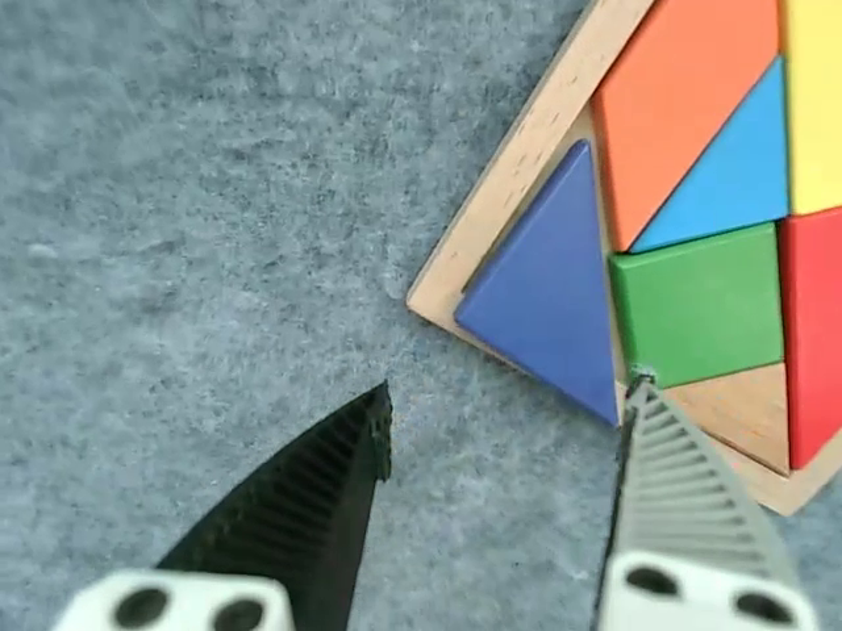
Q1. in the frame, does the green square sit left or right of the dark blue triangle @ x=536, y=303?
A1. Right

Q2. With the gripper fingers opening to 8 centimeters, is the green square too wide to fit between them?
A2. No

